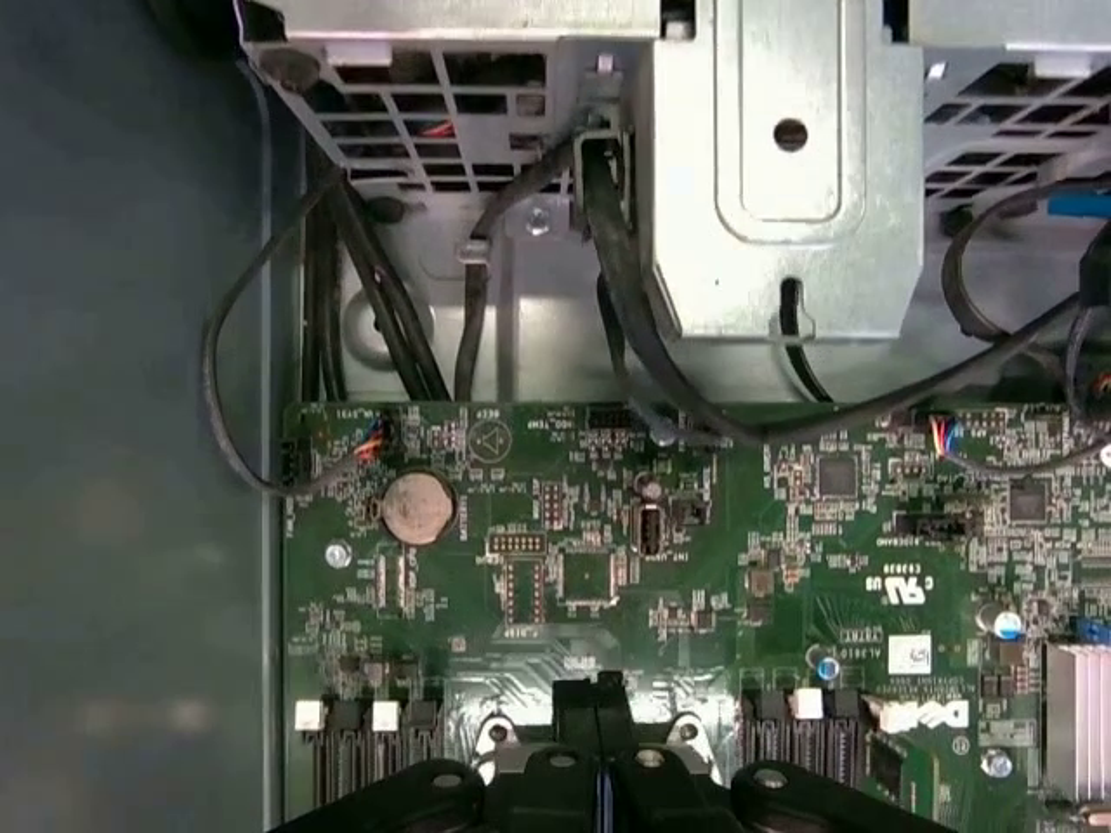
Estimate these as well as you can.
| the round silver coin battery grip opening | 22 mm |
